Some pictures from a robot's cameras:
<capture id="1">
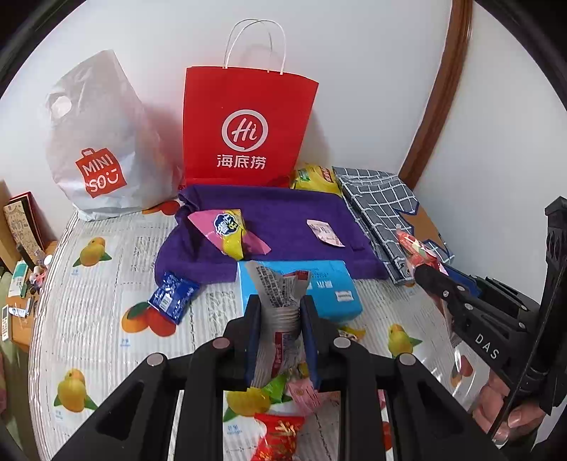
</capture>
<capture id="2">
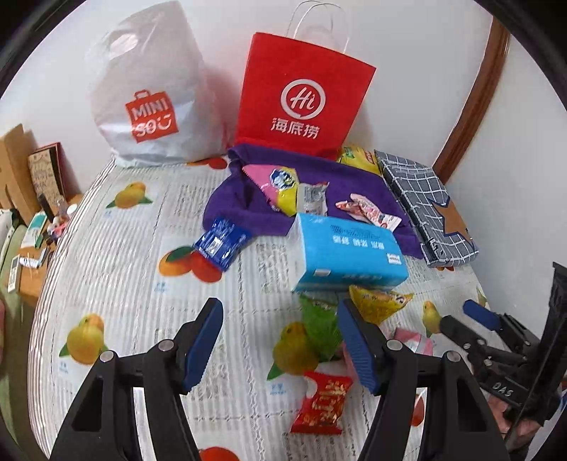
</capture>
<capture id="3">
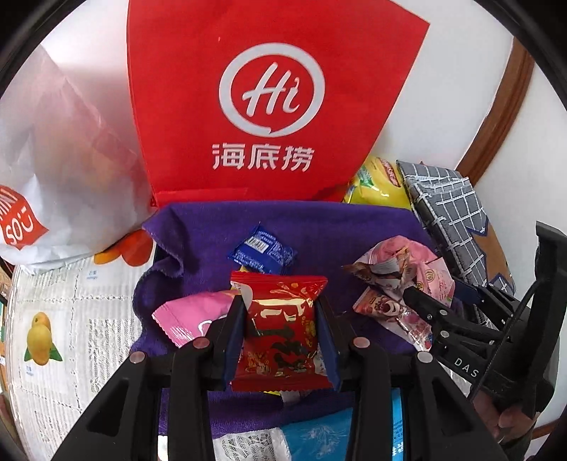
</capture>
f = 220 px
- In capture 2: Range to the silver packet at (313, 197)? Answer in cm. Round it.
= 31
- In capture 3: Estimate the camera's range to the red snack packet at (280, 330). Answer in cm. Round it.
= 11
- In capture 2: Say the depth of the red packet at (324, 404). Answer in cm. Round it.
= 17
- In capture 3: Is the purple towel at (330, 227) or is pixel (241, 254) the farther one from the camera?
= purple towel at (330, 227)
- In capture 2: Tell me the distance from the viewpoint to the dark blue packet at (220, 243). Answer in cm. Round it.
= 27
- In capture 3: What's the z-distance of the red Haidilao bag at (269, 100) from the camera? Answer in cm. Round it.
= 14
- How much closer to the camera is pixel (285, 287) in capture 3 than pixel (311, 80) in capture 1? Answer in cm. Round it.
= 17
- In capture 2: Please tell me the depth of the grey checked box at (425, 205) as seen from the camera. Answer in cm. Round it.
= 47
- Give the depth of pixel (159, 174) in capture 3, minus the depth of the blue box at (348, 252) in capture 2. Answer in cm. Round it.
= -7
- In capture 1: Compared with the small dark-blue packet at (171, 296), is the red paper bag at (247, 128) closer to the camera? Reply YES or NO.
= NO
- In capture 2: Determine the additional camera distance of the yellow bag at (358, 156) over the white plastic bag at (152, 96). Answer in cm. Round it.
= 24
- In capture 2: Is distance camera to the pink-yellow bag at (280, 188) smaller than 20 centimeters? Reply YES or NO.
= NO
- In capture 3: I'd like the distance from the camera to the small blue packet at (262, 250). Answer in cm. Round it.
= 22
